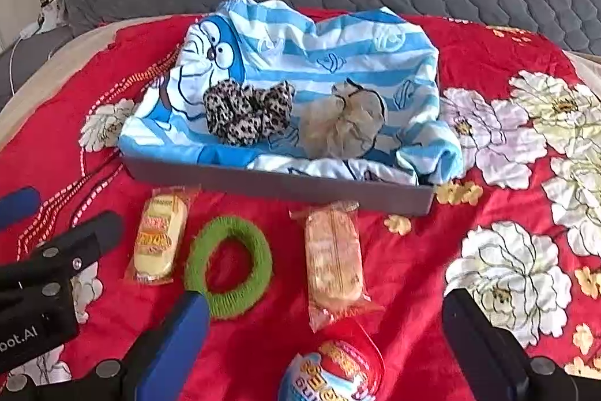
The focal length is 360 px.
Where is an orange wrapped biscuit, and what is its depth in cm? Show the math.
Position in the image: (334, 261)
Endpoints: (306, 270), (362, 265)
Size in the image = √((362 − 306)² + (270 − 265)²) = 56 px
Actual size ≈ 3.8 cm
Distance = focal length × actual size ÷ size in the image = 360 × 3.8 ÷ 56 = 24.4 cm
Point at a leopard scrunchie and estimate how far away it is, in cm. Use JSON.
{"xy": [248, 113], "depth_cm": 33.9}
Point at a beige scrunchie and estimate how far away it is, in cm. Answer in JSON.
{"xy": [343, 125], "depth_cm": 29.2}
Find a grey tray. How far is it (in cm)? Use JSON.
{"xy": [274, 186], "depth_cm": 29.6}
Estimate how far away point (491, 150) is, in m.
0.324
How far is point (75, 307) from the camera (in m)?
0.244
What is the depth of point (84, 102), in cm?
39.0
